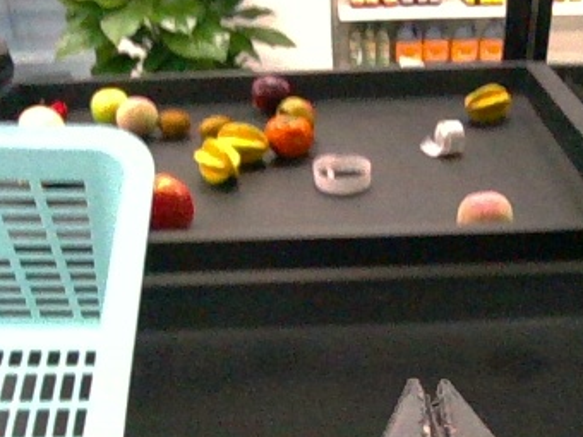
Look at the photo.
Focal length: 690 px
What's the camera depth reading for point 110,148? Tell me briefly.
From the viewpoint of this photo, point 110,148 is 40.6 centimeters away.

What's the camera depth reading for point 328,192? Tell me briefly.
Along the camera's viewing axis, point 328,192 is 113.6 centimeters out.

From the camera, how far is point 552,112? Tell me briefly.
In this image, the depth of point 552,112 is roughly 127.2 centimeters.

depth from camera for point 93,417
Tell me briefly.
The distance from the camera to point 93,417 is 31.7 centimeters.

